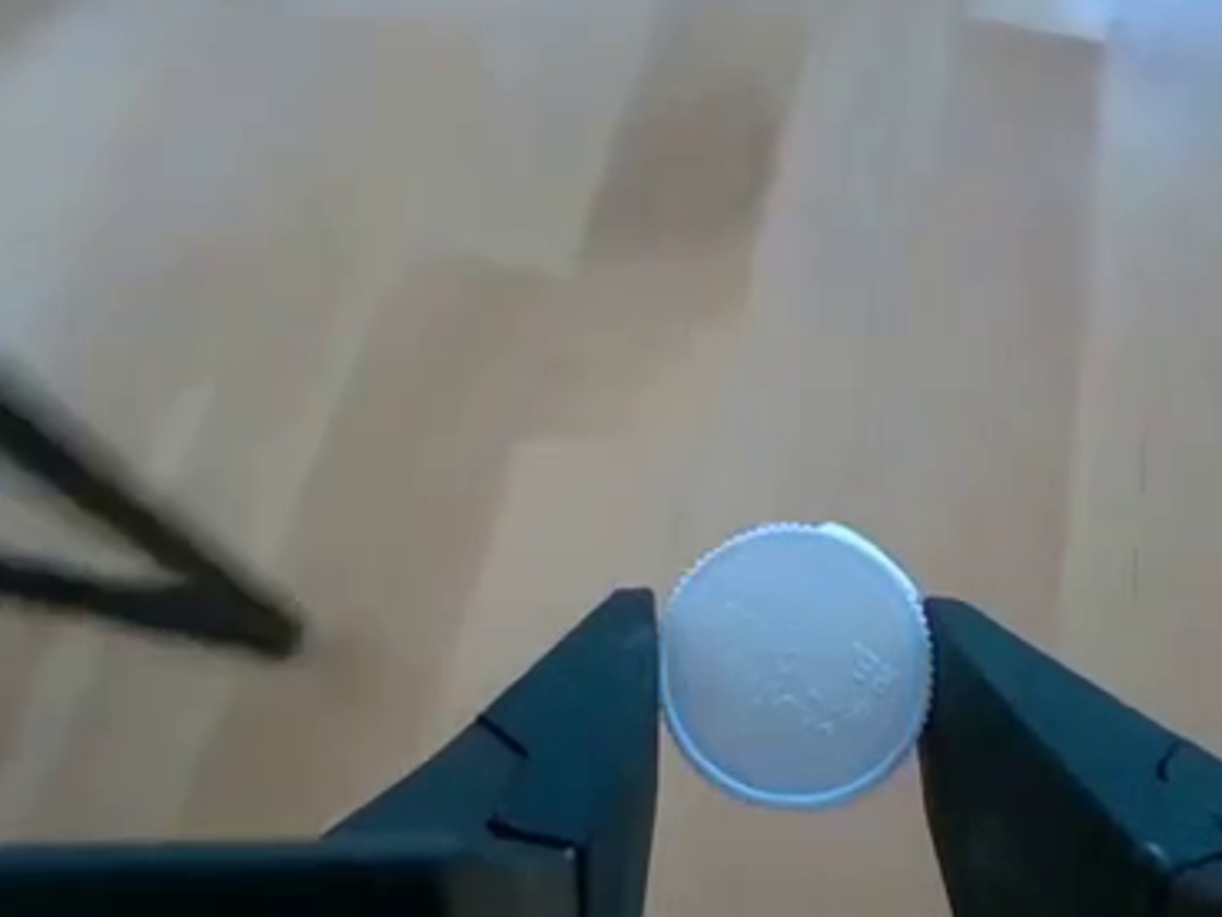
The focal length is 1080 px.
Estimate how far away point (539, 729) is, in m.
0.07
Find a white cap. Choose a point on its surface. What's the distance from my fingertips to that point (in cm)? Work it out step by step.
Where the fingertips would meet: pixel (803, 653), depth ≈ 11.0 cm
White cap: pixel (795, 639), depth ≈ 10.2 cm
Ahead = object depth - fingertip depth = 10.2 - 11.0 = -0.8 cm
Right of the fingertips ≈ -0.1 cm
Down from the fingertips ≈ -0.2 cm
Straight-line distance = √(ahead² + right² + down²) = √((-0.8)² + (-0.1)² + (-0.2)²) = 0.8 cm
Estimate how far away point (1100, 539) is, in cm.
26.9
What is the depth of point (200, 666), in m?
0.26
